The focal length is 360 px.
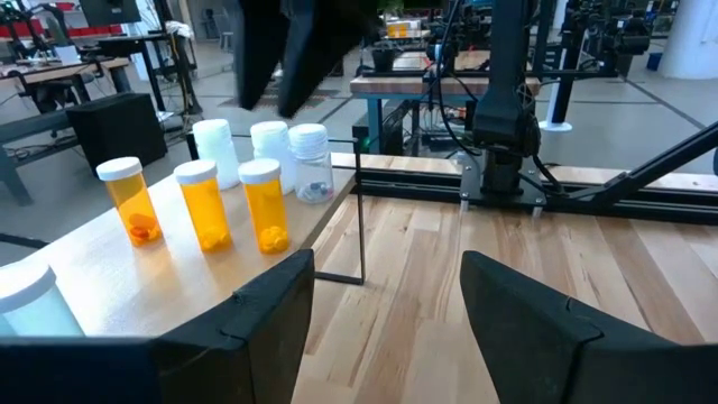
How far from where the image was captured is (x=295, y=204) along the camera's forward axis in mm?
313

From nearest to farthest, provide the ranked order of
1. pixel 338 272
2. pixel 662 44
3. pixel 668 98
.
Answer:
pixel 338 272, pixel 668 98, pixel 662 44

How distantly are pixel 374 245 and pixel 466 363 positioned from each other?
0.21 meters

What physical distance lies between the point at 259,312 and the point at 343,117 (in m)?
3.92

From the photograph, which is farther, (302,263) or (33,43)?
(33,43)

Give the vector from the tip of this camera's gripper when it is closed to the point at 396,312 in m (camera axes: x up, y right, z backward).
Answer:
(-0.097, 0.028, -0.284)

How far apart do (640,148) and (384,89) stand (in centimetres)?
234.5

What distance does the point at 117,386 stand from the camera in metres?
0.04

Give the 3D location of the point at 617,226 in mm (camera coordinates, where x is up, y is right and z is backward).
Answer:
(-30, 362, -508)

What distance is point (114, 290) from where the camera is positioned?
0.23 metres

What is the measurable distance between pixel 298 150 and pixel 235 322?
0.808ft

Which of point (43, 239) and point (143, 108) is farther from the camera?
point (143, 108)

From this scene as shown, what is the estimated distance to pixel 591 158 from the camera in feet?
8.73

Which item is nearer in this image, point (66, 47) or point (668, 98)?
point (66, 47)

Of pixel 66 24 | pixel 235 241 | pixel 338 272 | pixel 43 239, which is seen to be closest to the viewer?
pixel 235 241

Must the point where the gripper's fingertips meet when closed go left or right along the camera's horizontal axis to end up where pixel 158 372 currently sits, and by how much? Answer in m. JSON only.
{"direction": "left", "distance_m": 0.030}

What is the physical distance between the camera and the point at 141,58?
3.79 meters

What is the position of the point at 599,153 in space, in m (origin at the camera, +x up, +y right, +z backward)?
(0.398, 1.826, -2.760)

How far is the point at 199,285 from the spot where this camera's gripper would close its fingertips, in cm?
16.4

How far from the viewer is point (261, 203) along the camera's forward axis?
23.4 centimetres

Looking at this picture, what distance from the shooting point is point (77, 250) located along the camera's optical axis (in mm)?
267

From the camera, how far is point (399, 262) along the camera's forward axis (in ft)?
1.55

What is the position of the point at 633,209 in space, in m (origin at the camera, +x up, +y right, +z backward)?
(-0.006, 0.392, -0.518)

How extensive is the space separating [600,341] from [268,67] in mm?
223

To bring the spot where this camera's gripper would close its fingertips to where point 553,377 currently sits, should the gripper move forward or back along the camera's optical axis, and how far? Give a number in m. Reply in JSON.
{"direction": "back", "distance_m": 0.043}

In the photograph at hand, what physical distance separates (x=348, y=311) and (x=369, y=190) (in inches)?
11.05

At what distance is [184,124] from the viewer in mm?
3795
